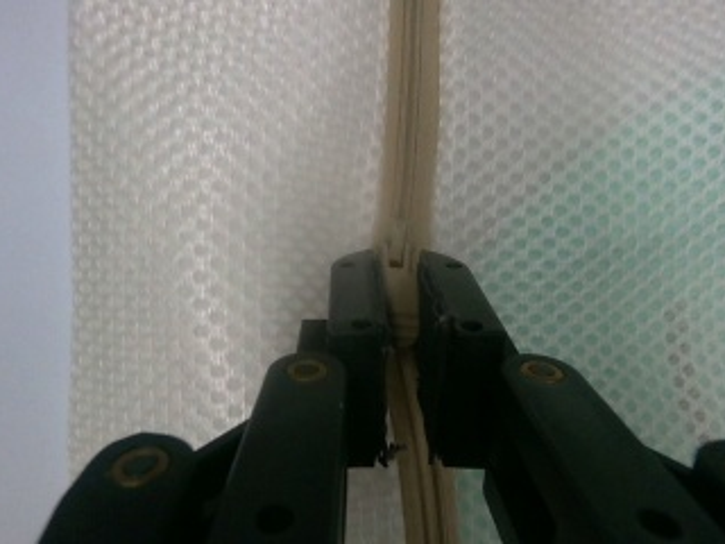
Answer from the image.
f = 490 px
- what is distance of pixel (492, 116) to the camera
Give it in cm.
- Depth: 12.1 cm.
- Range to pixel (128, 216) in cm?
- Around 11.8 cm.
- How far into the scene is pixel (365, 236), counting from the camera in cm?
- Roughly 10.2 cm from the viewpoint.
